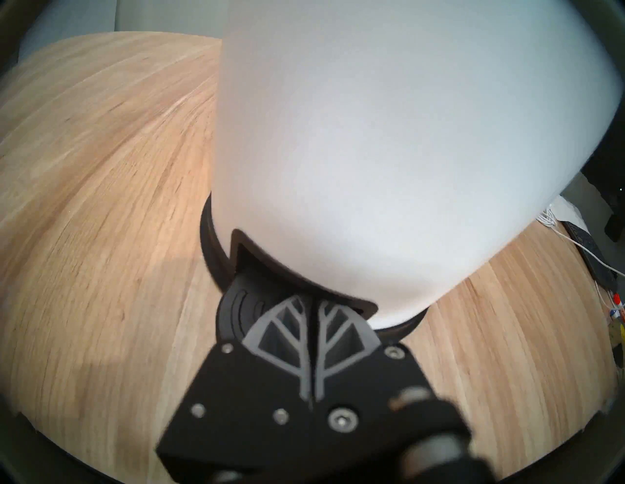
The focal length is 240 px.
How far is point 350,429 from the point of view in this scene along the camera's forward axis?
47mm

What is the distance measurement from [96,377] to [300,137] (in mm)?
129

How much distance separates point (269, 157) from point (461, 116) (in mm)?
52

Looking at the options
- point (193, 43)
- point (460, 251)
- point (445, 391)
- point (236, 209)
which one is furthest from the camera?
point (193, 43)

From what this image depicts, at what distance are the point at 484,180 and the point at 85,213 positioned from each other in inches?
8.04

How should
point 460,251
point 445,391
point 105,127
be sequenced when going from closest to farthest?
point 460,251, point 445,391, point 105,127

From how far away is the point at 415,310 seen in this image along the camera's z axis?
0.385 feet

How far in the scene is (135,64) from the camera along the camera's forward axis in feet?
1.047

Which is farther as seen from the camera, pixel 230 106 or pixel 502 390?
pixel 502 390

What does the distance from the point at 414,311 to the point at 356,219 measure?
0.252 feet

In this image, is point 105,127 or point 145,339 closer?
point 145,339

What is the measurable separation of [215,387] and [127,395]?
0.218 feet

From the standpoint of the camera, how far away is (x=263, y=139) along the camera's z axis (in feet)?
0.227

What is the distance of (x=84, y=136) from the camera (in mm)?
177

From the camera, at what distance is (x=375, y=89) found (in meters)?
0.051

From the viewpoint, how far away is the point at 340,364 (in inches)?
2.58

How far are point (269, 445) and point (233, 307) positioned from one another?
59 mm

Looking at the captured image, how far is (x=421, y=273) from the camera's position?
0.083 m

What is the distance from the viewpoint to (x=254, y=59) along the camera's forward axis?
0.061 metres

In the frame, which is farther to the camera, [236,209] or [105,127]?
[105,127]

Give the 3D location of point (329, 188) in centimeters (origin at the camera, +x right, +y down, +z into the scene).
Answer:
(0.6, -1.4, 6.7)

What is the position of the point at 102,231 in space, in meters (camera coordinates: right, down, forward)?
(-0.127, -0.003, 0.129)

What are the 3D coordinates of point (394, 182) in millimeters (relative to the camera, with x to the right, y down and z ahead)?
(22, -14, 61)
